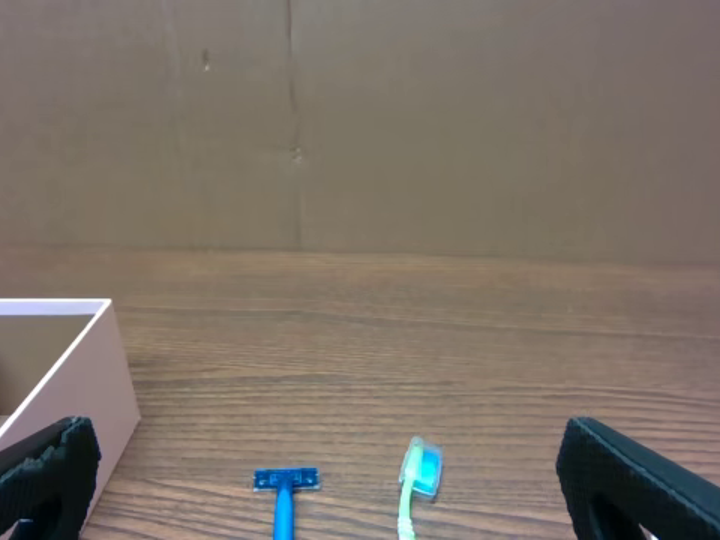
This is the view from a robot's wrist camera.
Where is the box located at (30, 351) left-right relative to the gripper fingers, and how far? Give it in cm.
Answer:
left: 20.4
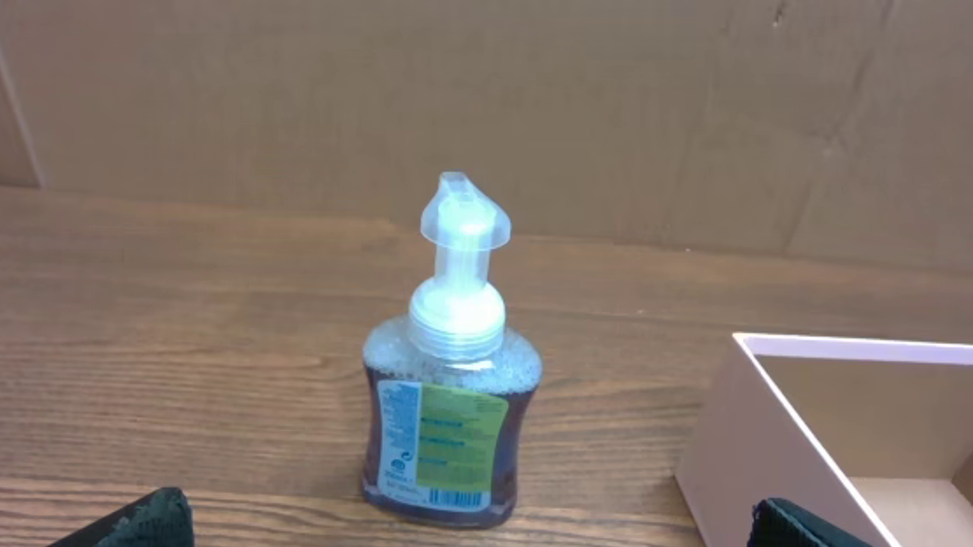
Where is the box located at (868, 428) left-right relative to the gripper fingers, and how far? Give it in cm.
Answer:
right: 23.2
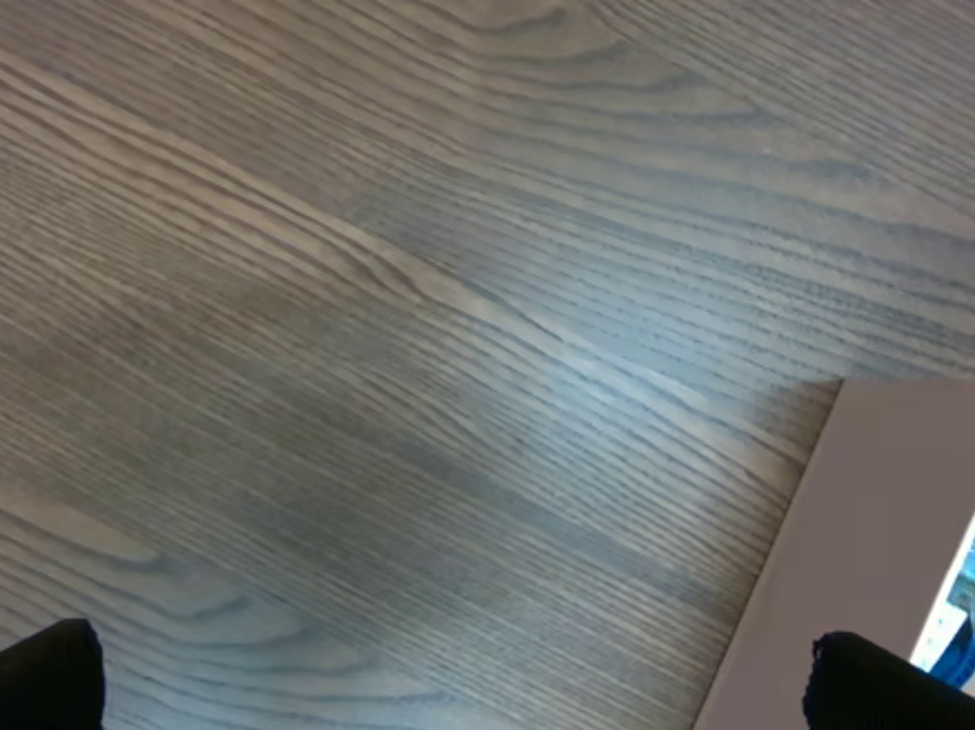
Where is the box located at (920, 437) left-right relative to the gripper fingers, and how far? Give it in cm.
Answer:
right: 15.5
